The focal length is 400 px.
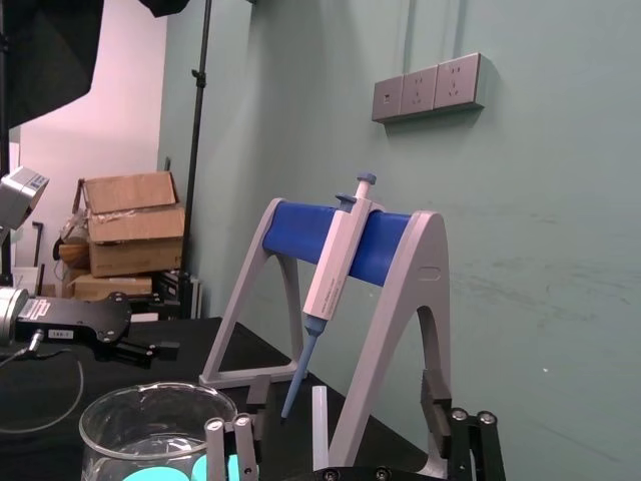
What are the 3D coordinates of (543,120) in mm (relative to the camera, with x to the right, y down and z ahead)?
(355, -205, 635)

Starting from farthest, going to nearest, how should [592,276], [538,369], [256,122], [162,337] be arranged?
[256,122]
[162,337]
[538,369]
[592,276]

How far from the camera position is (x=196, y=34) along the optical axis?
2.056m

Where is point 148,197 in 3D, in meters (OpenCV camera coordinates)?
(-0.808, -0.225, 1.806)

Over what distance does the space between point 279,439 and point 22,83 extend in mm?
1183

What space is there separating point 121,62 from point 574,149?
102.11 inches

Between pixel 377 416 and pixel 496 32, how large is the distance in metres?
0.812

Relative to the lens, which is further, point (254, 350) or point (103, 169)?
point (103, 169)

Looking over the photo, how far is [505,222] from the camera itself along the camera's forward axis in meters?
0.678

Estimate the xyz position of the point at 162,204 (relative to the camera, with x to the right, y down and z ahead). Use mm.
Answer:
(-757, -197, 1841)

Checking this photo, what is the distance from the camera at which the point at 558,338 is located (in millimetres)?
603

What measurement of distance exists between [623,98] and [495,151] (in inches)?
7.61

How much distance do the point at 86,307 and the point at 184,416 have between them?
7.65 inches

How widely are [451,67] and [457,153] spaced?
0.525ft

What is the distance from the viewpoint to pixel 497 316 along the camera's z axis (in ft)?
2.238

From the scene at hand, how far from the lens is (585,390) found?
57.0 centimetres

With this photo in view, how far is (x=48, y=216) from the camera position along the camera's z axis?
2.310m

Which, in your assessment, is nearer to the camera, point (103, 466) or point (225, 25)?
point (103, 466)

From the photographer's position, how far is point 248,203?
1459 mm

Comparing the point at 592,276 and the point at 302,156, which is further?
the point at 302,156

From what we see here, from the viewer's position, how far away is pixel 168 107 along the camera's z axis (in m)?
2.419

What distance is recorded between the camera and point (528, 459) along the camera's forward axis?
62.7 cm

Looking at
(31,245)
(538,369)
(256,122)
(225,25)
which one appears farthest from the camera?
(31,245)
